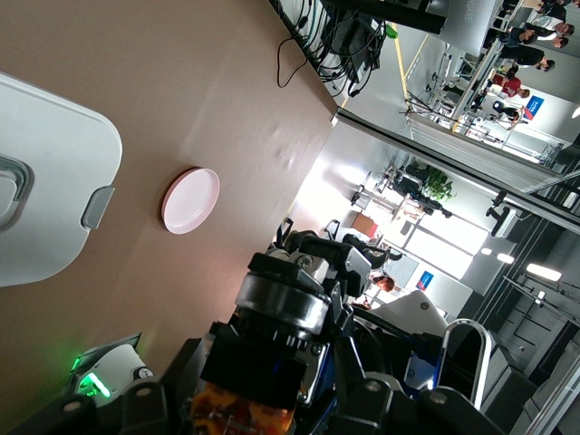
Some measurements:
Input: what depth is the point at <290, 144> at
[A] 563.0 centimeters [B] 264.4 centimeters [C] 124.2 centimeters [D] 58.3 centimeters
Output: [C]
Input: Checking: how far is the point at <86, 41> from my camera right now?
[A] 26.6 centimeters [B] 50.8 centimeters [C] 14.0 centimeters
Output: [B]
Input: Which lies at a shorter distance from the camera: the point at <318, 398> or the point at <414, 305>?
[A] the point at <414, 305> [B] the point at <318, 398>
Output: [B]
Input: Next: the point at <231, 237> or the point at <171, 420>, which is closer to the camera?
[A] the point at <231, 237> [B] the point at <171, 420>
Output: [B]
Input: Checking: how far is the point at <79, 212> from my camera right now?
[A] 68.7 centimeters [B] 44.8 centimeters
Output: [B]
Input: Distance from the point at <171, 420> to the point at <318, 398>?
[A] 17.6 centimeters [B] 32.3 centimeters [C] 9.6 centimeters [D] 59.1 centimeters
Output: [C]
